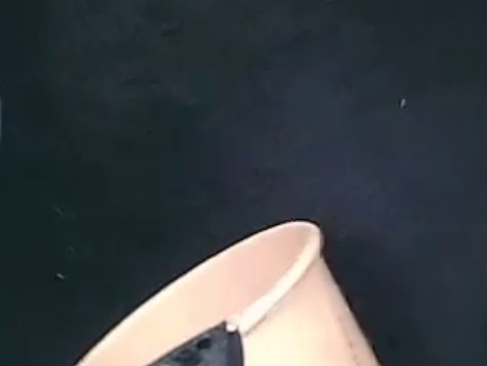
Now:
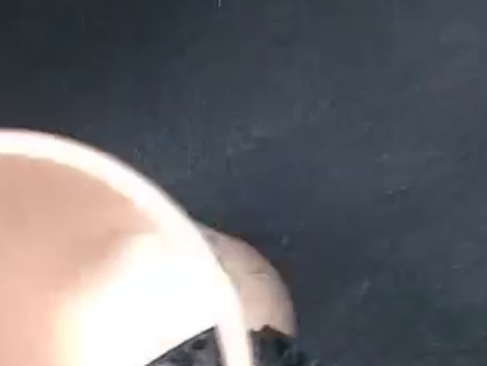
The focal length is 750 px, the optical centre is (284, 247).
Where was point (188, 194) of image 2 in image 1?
out of view
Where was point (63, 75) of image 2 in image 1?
out of view
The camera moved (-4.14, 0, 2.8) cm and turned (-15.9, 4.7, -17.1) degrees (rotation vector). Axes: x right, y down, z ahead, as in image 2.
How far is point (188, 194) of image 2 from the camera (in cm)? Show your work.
Match in image 1: out of view, so can't triangulate
Estimated depth ~ 19.9 cm
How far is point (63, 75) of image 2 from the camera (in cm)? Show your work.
Match in image 1: out of view, so can't triangulate
Estimated depth ~ 18.7 cm
